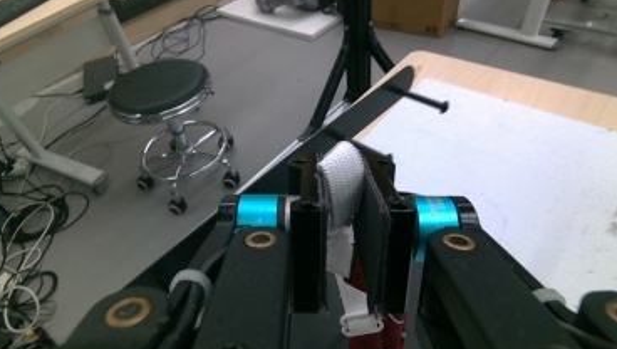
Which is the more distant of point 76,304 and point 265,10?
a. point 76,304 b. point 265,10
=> b
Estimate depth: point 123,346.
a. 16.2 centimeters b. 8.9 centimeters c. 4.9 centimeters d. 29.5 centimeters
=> c
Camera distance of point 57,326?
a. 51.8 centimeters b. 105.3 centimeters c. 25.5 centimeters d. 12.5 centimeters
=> b
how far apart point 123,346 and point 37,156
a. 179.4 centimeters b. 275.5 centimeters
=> a
